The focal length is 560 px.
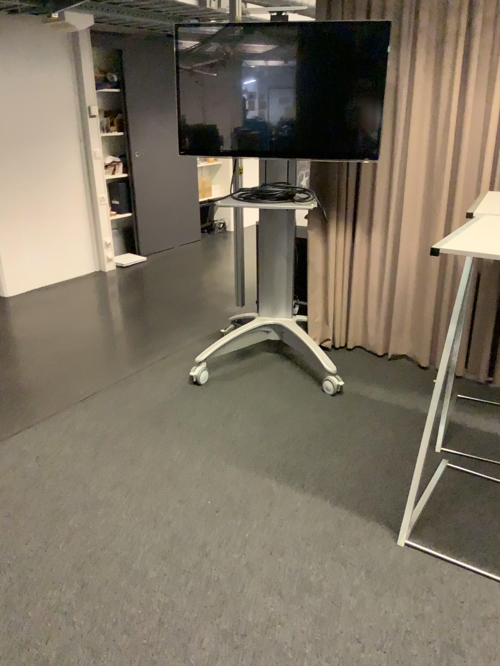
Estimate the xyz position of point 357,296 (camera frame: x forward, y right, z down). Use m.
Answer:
(3.49, 0.68, -0.18)

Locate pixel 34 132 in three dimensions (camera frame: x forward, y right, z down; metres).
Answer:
(4.76, -1.84, -1.66)

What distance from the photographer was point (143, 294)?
478 centimetres

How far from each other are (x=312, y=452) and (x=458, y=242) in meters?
1.30

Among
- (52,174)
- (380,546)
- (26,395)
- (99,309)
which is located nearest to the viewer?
(380,546)

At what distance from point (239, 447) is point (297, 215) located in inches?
49.3

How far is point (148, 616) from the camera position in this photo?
1.73 metres

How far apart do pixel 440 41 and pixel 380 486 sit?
221 centimetres

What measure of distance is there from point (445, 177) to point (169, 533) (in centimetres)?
225

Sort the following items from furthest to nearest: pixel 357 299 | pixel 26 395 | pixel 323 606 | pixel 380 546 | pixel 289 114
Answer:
pixel 357 299 > pixel 26 395 > pixel 289 114 > pixel 380 546 > pixel 323 606

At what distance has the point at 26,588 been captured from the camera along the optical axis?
1.84 metres

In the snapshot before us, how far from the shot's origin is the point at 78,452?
2562 mm

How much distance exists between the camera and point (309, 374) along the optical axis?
10.9 feet

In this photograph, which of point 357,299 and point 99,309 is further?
point 99,309

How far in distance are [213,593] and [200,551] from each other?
0.62 feet

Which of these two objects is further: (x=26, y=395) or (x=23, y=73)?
(x=23, y=73)

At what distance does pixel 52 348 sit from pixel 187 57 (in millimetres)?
2011

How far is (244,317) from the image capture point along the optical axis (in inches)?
157

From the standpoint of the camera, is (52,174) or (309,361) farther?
(52,174)

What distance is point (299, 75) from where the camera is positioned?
2.81m

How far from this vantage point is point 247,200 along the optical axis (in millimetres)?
2943

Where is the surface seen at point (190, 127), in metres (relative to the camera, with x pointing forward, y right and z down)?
(3.03, -0.32, -1.08)

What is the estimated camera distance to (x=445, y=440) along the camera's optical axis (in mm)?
2617
